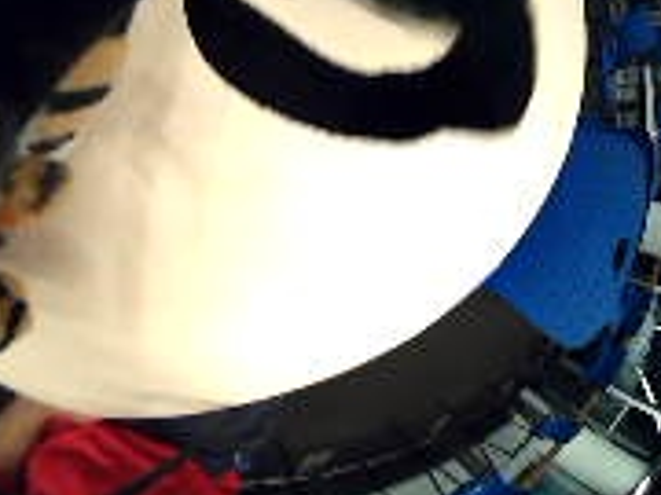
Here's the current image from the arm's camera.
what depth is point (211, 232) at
About 12.0 cm.
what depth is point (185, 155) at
About 10.4 cm.
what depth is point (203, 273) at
About 12.5 cm.
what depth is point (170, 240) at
About 11.4 cm.
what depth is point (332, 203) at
About 13.9 cm.
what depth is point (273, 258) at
About 13.6 cm.
